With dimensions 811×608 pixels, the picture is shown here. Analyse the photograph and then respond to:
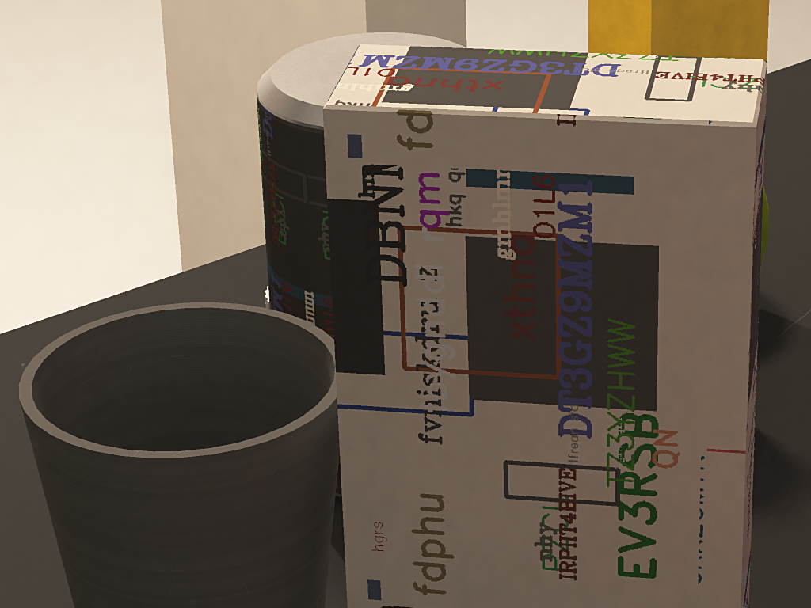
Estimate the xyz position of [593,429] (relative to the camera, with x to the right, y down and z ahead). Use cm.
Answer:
(4.1, 2.8, 56.0)

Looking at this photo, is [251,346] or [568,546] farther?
[251,346]

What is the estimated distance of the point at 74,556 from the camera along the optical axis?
603mm

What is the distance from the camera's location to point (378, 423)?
1.869 ft

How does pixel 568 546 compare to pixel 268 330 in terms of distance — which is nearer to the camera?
pixel 568 546

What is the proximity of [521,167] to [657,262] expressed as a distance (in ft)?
0.116

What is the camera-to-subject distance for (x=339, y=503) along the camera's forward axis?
728mm

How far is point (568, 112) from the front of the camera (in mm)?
529

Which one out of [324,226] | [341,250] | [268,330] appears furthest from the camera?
[324,226]

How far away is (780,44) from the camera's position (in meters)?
3.377

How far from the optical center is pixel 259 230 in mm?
2608

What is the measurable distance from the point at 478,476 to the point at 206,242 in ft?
7.057

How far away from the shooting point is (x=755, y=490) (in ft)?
2.387

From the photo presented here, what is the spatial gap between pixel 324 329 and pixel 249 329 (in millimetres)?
67

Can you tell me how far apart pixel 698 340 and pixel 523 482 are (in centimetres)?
5.4

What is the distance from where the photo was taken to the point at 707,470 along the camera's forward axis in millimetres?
559

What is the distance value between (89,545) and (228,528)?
0.035 metres

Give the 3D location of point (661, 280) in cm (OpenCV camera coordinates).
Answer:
(5.4, -0.5, 54.1)

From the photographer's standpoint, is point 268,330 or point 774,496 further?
point 774,496

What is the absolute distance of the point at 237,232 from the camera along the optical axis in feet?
8.678

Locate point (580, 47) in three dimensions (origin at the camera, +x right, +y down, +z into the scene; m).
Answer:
(0.233, -0.343, 3.393)

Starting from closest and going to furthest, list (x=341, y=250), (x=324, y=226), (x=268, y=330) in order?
(x=341, y=250), (x=268, y=330), (x=324, y=226)

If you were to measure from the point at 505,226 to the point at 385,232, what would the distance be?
0.087 feet
